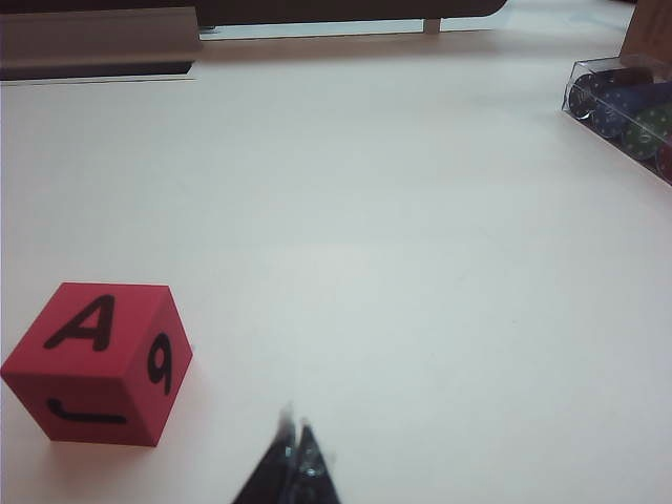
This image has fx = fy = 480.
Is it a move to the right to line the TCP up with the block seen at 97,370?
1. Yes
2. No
2. No

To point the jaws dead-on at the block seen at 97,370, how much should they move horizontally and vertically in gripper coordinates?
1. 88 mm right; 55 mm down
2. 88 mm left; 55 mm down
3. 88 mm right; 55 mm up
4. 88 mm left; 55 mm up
2. 88 mm left; 55 mm down

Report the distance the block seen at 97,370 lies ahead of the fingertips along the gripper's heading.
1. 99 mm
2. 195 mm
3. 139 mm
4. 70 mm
4. 70 mm

